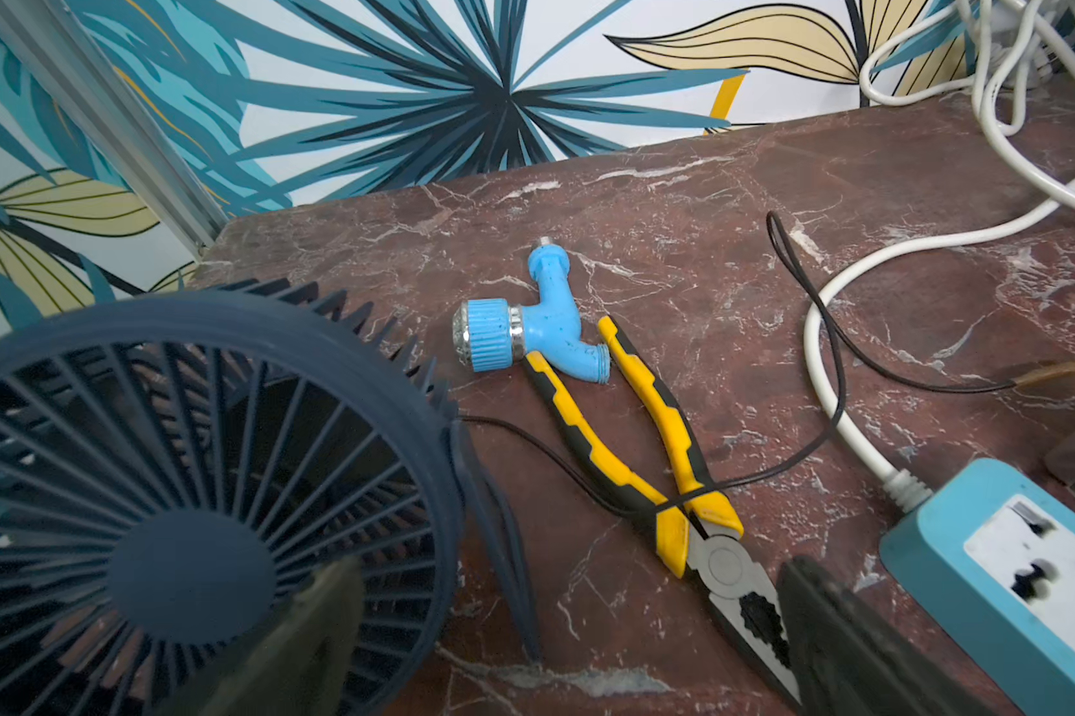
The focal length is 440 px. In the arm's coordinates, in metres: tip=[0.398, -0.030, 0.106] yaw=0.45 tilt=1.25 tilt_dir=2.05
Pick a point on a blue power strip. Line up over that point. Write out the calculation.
Blue power strip: at (1054, 609)
Spot straight below the gripper: (589, 661)
Offset right in the image ≈ 0.146 m
Offset up in the image ≈ 0.005 m
Image right, in the arm's axes = (cos(yaw), sin(yaw)) = (cos(0.45), sin(0.45)) = (0.900, 0.435)
Image up, in the arm's axes = (-sin(yaw), cos(yaw)) = (-0.435, 0.900)
Move = offset right × image right + offset up × image up = 0.146 × (0.900, 0.435) + 0.005 × (-0.435, 0.900) = (0.129, 0.068) m
Target = tip + move = (0.398, -0.030) + (0.129, 0.068) = (0.527, 0.038) m
Distance to move = √(0.129² + 0.068²) = 0.146 m
Already lined up (within 0.02 m)? 0.146 ≥ 0.02, so no
